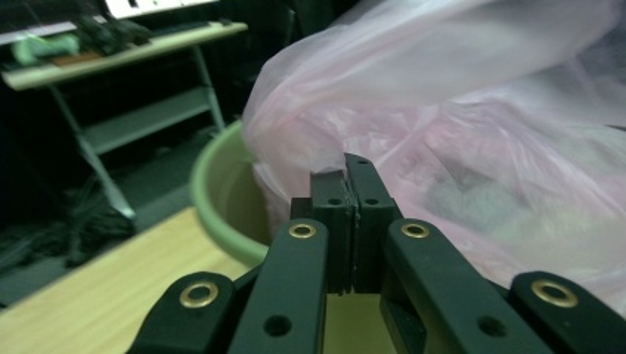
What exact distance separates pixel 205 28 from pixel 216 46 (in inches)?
16.64

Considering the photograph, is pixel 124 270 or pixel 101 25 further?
pixel 101 25

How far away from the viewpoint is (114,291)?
0.386 meters

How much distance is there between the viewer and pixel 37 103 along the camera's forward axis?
153.2 centimetres

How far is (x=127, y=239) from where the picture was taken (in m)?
1.478

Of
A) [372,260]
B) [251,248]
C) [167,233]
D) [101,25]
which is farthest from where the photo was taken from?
[101,25]

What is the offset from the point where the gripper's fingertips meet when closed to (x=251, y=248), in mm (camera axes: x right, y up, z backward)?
(-38, -26, -31)

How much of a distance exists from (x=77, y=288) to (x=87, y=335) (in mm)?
84

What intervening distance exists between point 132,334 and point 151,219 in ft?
4.521

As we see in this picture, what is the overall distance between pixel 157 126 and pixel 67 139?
0.443m

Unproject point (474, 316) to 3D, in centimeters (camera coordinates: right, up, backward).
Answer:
(2.6, -2.2, -5.0)

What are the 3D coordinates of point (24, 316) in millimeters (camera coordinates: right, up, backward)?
(-334, -163, -370)

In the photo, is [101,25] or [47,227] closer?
[101,25]

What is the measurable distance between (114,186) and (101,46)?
82.4cm

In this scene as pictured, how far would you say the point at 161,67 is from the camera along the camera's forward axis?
6.158 ft

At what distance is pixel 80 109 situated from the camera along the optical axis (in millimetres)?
1706

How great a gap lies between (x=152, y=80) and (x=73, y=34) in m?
0.450

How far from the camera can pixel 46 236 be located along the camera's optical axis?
151.5cm

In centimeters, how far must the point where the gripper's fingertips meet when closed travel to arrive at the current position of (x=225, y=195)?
13.2

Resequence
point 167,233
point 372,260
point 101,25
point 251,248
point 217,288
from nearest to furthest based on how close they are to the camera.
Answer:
point 217,288 < point 372,260 < point 251,248 < point 167,233 < point 101,25

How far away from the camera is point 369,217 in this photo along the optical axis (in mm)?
81

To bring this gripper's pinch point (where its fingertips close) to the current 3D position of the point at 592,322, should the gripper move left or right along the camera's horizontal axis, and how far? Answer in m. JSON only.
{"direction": "right", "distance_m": 0.034}

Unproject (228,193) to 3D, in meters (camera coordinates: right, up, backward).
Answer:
(-0.060, -0.013, -0.229)

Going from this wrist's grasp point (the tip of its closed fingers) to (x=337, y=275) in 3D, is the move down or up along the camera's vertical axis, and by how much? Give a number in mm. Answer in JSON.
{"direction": "down", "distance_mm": 20}

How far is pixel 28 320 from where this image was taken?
364 millimetres

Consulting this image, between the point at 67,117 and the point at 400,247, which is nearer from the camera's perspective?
the point at 400,247

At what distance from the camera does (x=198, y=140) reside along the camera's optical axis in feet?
7.432
